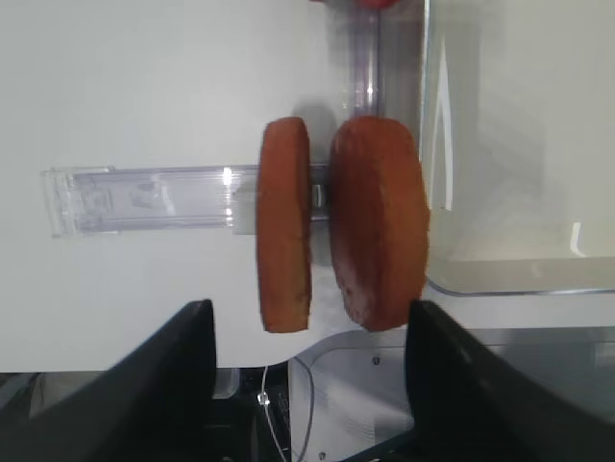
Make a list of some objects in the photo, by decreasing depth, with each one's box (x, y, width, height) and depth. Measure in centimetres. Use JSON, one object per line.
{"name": "clear plastic container", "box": [42, 166, 285, 71], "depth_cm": 26.6}
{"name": "clear plastic container", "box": [421, 0, 194, 295], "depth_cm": 25.8}

